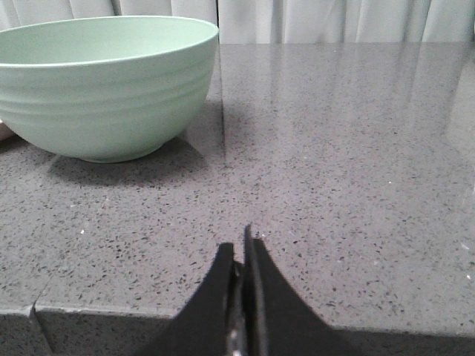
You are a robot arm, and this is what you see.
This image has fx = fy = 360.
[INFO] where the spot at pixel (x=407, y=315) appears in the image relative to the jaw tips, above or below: below
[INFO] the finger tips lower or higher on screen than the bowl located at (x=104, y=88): lower
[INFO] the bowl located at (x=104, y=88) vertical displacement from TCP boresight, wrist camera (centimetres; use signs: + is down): -3.8
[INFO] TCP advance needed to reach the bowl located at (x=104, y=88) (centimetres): 13.2
